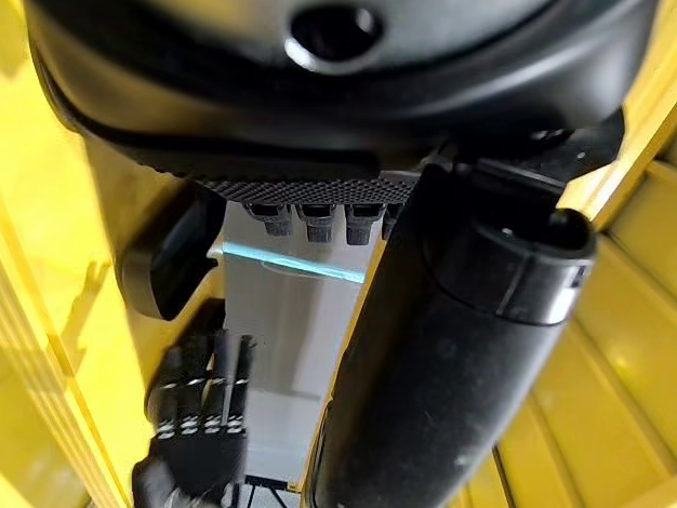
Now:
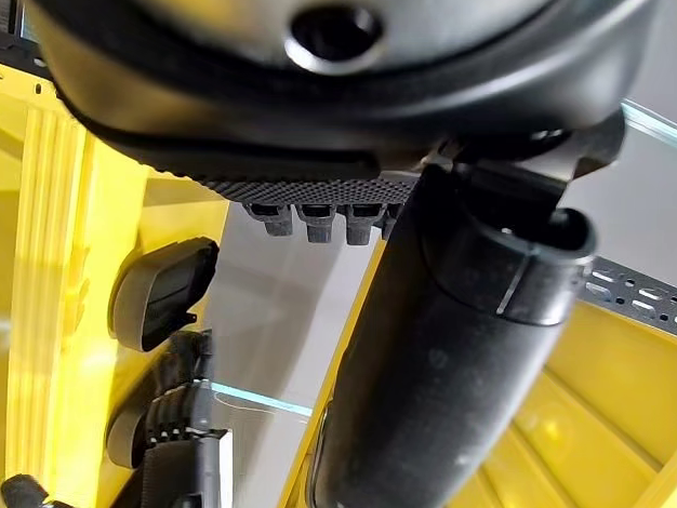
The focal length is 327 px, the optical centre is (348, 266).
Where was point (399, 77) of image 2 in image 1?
on the gripper
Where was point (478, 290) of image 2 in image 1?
on the gripper
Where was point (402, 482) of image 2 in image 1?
on the gripper
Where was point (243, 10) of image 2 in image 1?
on the gripper
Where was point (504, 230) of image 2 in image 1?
on the gripper
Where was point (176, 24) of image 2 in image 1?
on the gripper
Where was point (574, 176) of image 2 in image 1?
on the gripper
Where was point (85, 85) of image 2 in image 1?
on the gripper
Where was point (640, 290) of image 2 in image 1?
out of view
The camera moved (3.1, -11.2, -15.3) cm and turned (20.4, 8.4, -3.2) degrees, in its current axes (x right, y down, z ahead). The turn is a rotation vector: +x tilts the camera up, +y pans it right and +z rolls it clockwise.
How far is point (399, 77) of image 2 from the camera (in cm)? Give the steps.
Same point in image 1: it moves with the camera, so can't triangulate
Estimated depth ≈ 4.3 cm
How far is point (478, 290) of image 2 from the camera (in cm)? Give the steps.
Same point in image 1: it moves with the camera, so can't triangulate
Estimated depth ≈ 5.2 cm
